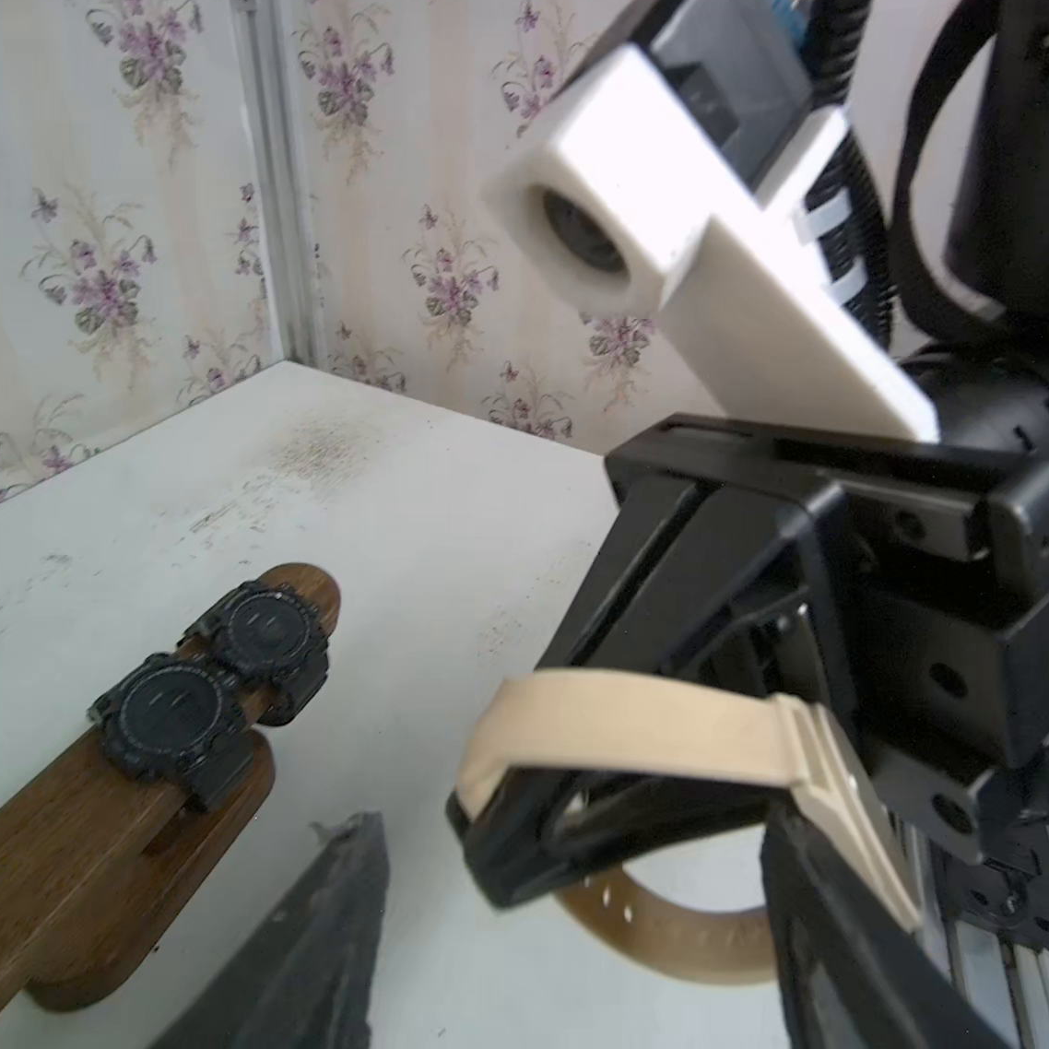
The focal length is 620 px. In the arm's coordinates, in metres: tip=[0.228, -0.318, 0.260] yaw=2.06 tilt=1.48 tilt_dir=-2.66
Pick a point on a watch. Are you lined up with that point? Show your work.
Watch: at (264, 631)
Where the gripper would land, going straight down: (571, 914)
Gap right in the image ≈ -0.149 m
Gap up in the image ≈ 0.177 m
Image right, in the arm's axes = (cos(yaw), sin(yaw)) = (cos(2.06), sin(2.06)) = (-0.470, 0.883)
Image up, in the arm's axes = (-sin(yaw), cos(yaw)) = (-0.883, -0.470)
Move = gap right * image right + gap up * image up = -0.149 * (-0.470, 0.883) + 0.177 * (-0.883, -0.470) = (-0.086, -0.215) m
Goal = tip + move = (0.228, -0.318) + (-0.086, -0.215) = (0.142, -0.533) m
Distance to move = sqrt((-0.086)^2 + (-0.215)^2) = 0.232 m
Lined up (within 0.02 m)? 0.232 >= 0.02, so no
